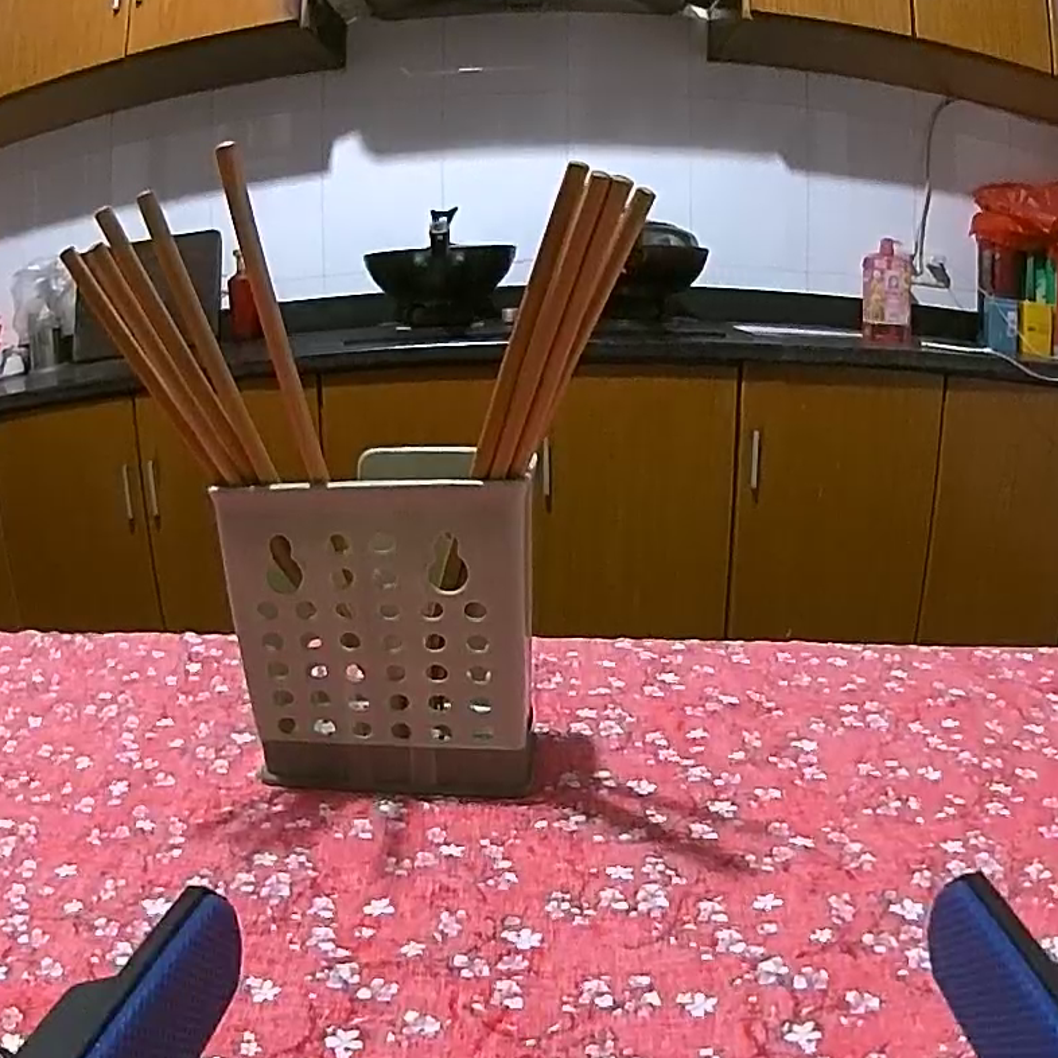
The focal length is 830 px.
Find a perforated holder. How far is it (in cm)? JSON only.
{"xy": [374, 592], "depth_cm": 33.2}
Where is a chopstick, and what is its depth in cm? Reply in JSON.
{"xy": [187, 306], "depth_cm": 26.5}
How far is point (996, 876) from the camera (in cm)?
30.7
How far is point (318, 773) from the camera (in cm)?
37.1
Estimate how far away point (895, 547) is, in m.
1.584
